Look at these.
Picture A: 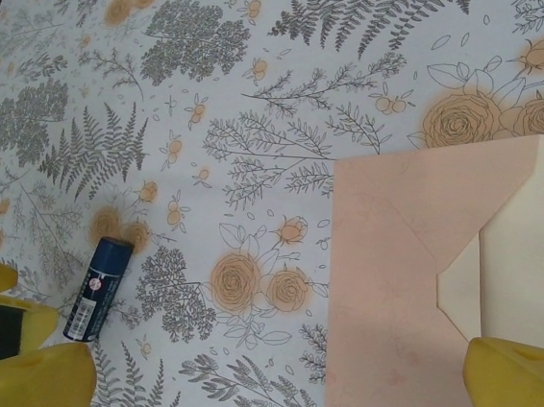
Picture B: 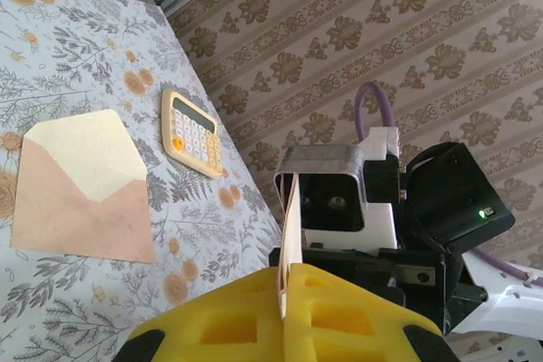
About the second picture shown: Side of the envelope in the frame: left.
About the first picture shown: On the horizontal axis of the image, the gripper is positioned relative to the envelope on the left.
